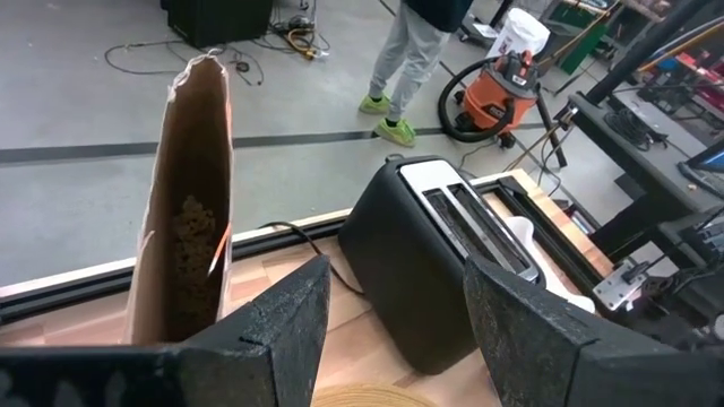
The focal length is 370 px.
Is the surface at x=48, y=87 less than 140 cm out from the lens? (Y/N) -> N
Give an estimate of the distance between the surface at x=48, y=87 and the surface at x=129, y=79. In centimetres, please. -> 35 cm
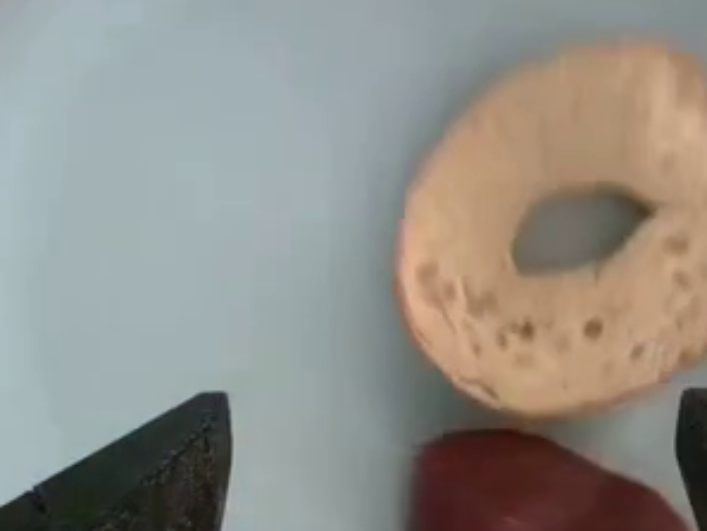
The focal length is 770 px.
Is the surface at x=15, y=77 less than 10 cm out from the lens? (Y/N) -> N
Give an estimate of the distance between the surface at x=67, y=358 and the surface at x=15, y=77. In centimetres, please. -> 9 cm
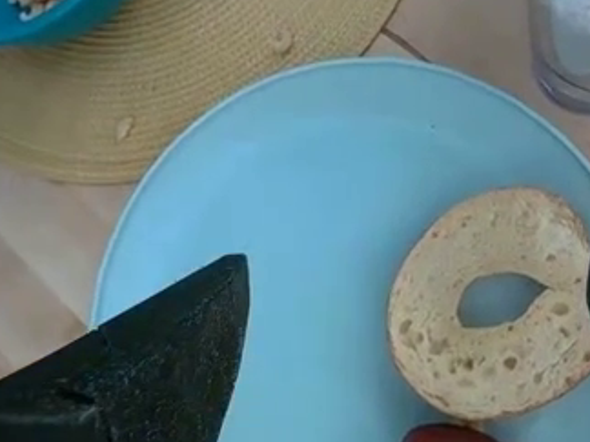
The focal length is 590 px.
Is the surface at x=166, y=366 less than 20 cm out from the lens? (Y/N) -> Y
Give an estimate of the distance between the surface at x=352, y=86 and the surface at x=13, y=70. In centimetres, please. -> 21 cm
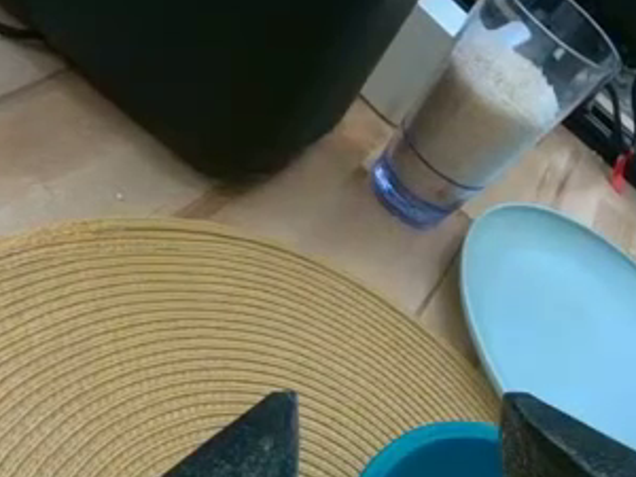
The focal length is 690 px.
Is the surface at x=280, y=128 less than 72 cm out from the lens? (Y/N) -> Y
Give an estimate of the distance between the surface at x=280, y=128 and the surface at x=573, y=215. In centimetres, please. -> 35 cm
